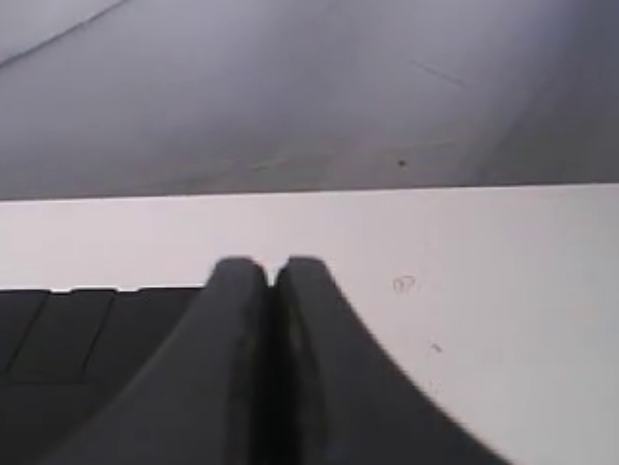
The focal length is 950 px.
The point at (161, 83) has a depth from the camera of 957 millimetres.
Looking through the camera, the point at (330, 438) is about 78 millimetres away.
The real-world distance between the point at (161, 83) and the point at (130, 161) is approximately 98 millimetres.
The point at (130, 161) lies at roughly 1004 millimetres from the camera.
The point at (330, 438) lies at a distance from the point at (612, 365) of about 508 millimetres.
